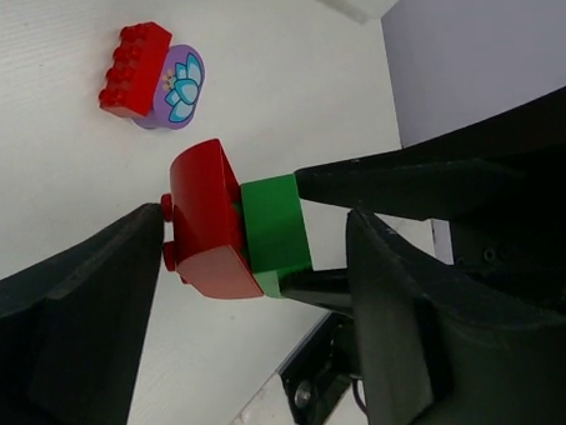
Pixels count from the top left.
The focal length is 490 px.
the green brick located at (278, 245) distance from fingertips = 1.3 centimeters.
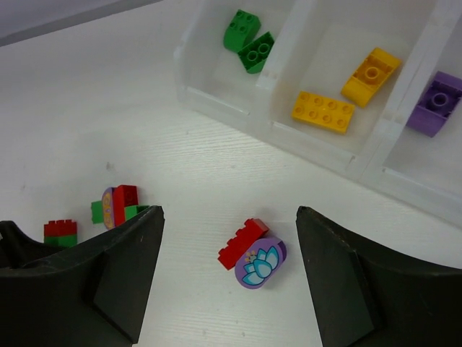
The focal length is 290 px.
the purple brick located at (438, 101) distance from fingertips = 27.0 centimeters.
